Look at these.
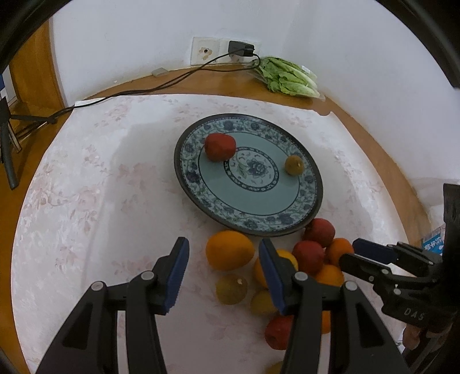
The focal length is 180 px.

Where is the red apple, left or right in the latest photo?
right
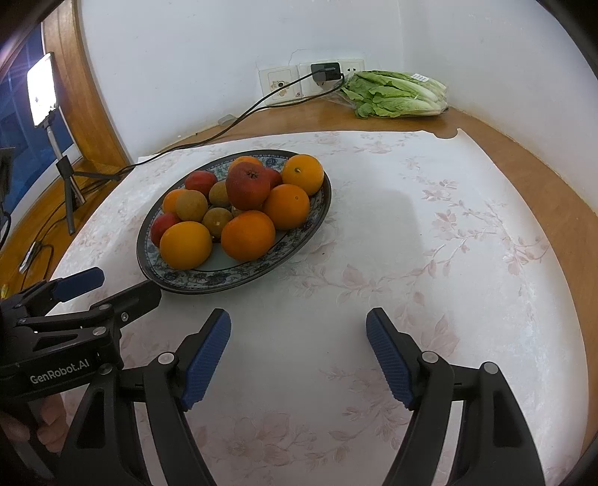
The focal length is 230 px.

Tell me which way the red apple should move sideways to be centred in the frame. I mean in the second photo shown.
right
